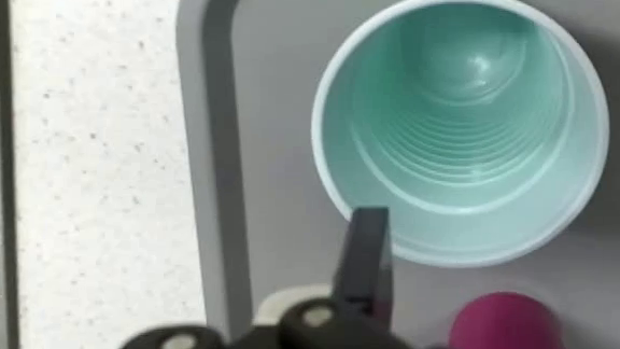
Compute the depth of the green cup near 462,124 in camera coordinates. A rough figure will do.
Somewhere near 0.34 m.
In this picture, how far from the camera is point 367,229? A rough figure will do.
0.15 m or so.
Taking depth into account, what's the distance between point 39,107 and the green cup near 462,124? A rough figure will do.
Somewhere around 0.20 m.
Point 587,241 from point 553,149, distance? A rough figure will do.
Just about 0.13 m.
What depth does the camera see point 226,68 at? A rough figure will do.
0.37 m.
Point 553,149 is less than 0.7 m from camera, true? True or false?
true
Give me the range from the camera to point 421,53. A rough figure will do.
The camera is 0.35 m from point 421,53.
